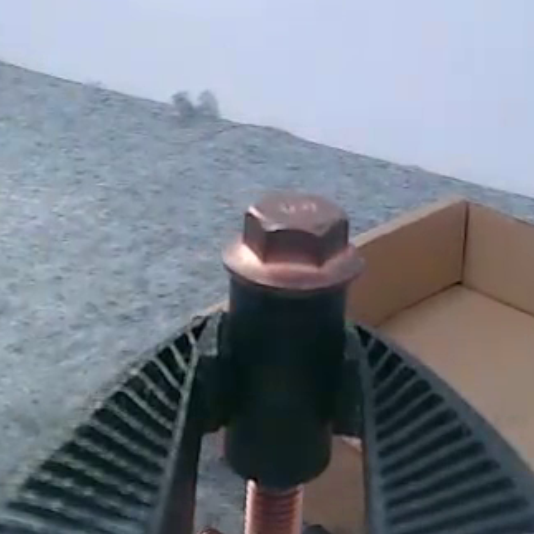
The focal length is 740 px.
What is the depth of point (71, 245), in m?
0.339
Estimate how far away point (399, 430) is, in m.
0.097
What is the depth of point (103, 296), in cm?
30.0
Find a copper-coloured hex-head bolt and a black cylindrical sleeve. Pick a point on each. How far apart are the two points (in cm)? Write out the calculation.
Copper-coloured hex-head bolt: pixel (291, 240), depth ≈ 10.7 cm
Black cylindrical sleeve: pixel (280, 387), depth ≈ 11.3 cm
Difference across the image ≈ 2.3 cm
Depth difference = 11.3 - 10.7 = 0.6 cm
Total distance = √(difference across the image² + depth difference²) = √(2.3² + 0.6²) = 2.4 cm
